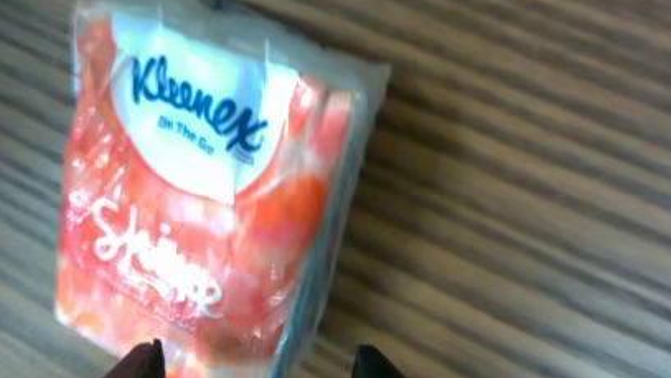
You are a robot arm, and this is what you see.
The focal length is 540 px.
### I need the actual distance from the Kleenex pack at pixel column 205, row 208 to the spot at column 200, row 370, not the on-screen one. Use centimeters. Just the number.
3.6

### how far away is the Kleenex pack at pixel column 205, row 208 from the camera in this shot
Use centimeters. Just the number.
9.2

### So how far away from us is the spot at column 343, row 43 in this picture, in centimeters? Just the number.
10.3

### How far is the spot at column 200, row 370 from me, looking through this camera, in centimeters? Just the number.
10.6

